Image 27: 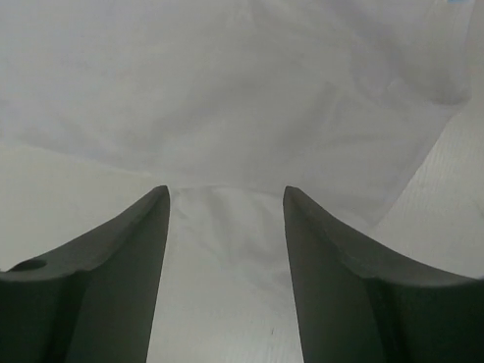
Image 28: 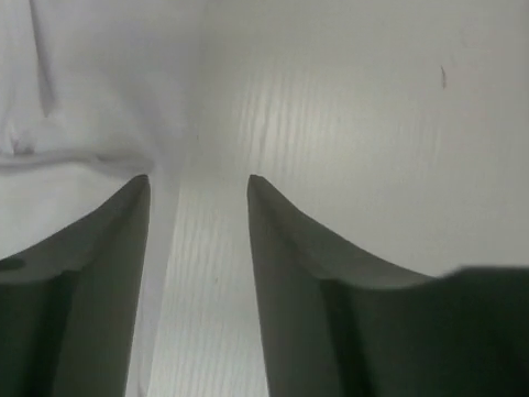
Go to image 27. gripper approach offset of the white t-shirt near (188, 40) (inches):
9.5
